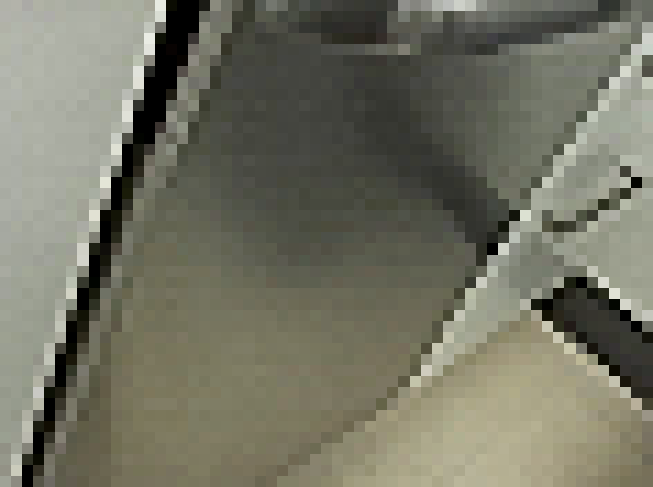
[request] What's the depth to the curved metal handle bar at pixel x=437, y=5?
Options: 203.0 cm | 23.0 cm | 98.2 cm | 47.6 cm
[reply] 47.6 cm
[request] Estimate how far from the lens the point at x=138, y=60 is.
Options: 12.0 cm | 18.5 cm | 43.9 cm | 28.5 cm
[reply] 43.9 cm
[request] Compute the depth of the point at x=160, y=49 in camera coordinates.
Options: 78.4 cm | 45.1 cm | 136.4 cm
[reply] 45.1 cm
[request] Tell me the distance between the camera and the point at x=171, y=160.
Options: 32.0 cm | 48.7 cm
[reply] 48.7 cm
